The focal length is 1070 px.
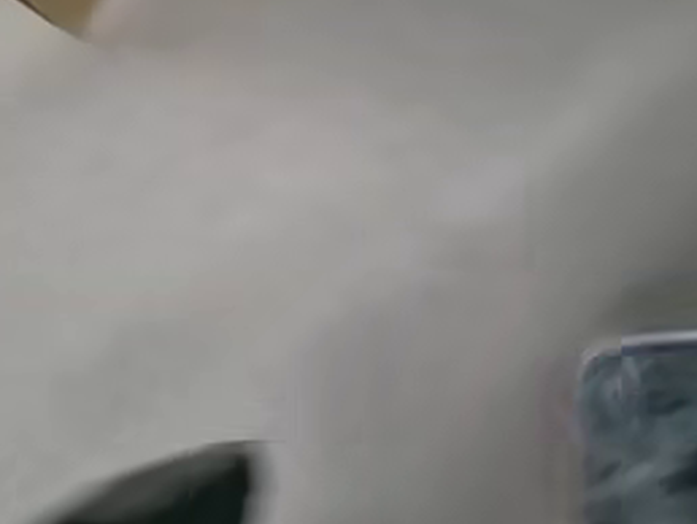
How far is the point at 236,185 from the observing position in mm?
149

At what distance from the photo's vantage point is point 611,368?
3.98 inches

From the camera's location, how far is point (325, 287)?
143 millimetres

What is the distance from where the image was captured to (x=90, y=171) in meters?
0.15

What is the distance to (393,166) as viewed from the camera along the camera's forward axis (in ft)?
0.47

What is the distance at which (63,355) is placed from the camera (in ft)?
0.49

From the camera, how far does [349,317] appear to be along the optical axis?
141mm

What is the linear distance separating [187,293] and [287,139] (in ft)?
0.08

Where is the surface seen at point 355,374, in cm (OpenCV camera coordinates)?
(0.1, 1.5, 13.9)

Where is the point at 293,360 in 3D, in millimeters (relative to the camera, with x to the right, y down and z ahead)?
(-7, 13, 142)

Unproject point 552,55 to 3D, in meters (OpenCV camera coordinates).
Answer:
(0.026, -0.027, 0.139)

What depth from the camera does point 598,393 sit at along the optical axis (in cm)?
10.7

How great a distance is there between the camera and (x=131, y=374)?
0.15m
